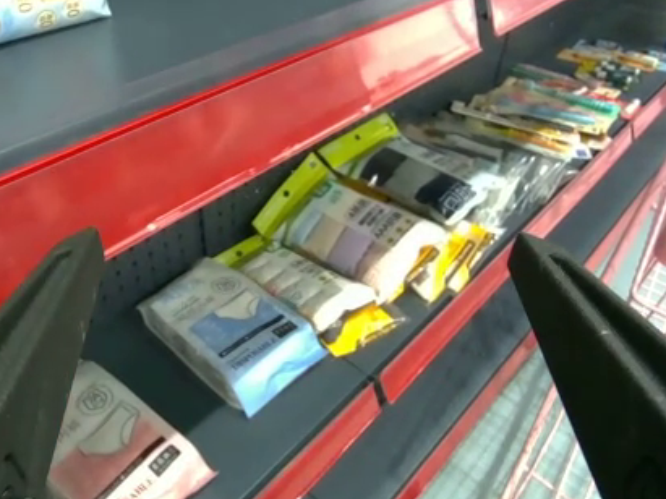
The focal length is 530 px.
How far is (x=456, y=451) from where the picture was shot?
3.533ft

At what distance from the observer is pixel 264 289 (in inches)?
26.00

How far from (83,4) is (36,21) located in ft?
0.08

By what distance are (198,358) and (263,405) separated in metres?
0.09

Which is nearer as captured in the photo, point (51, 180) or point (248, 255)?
point (51, 180)

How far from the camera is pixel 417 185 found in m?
0.76

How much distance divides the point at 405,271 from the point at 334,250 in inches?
3.86

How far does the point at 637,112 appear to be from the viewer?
1183 mm

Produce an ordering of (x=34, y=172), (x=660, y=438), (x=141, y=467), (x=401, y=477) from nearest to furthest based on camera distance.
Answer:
(x=660, y=438), (x=34, y=172), (x=141, y=467), (x=401, y=477)

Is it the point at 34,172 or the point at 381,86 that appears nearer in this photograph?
the point at 34,172

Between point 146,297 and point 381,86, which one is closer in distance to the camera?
point 381,86

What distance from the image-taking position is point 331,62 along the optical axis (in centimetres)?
25.7

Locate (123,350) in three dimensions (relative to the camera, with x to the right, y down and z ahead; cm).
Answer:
(-25.4, 12.3, 61.3)

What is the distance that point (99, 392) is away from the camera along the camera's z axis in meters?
0.52

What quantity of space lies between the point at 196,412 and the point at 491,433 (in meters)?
0.76

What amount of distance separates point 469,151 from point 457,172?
0.496 ft

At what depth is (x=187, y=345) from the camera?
581 mm

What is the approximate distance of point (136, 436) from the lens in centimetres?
48.7

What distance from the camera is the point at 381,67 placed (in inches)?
11.24

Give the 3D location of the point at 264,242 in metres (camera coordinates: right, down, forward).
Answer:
(-0.101, -0.010, 0.773)

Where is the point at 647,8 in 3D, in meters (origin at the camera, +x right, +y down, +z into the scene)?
(0.872, -0.672, 1.623)

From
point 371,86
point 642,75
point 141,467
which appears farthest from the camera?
point 642,75

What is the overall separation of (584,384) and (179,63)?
18.0 centimetres
